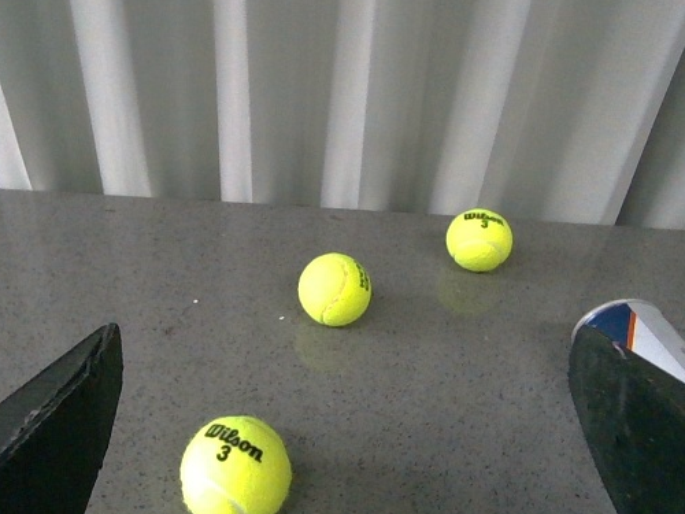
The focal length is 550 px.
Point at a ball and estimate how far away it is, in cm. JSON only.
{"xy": [234, 470], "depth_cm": 31.2}
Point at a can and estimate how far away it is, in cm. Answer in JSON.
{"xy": [634, 324], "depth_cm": 36.5}
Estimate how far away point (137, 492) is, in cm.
35.9
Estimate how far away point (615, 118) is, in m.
0.639
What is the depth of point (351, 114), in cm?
64.1
